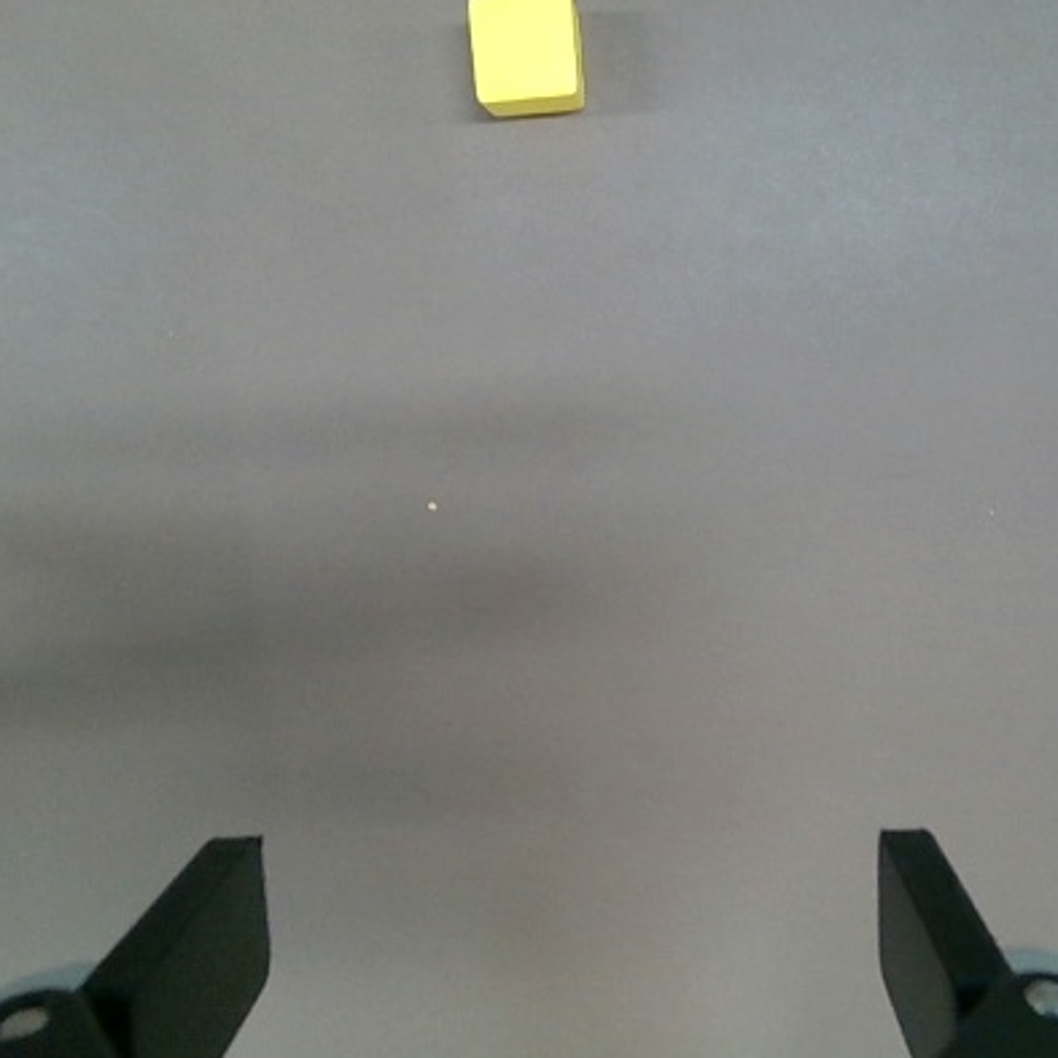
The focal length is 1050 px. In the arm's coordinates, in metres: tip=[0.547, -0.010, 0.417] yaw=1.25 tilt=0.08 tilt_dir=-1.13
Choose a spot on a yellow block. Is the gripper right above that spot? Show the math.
Yellow block: pixel (523, 36)
Spot straight below the gripper: (656, 452)
Gap right in the picture ≈ -0.060 m
Gap up in the picture ≈ 0.210 m
Picture right, in the arm's axes = (cos(yaw), sin(yaw)) = (cos(1.25), sin(1.25)) = (0.315, 0.949)
Picture up, in the arm's axes = (-sin(yaw), cos(yaw)) = (-0.949, 0.315)
Move = gap right * picture right + gap up * picture up = -0.060 * (0.315, 0.949) + 0.210 * (-0.949, 0.315) = (-0.218, 0.009) m
Goal = tip + move = (0.547, -0.010) + (-0.218, 0.009) = (0.329, -0.001) m
Length of the move = sqrt((-0.218)^2 + 0.009^2) = 0.218 m
Lined up (within 0.02 m)? 0.218 >= 0.02, so no
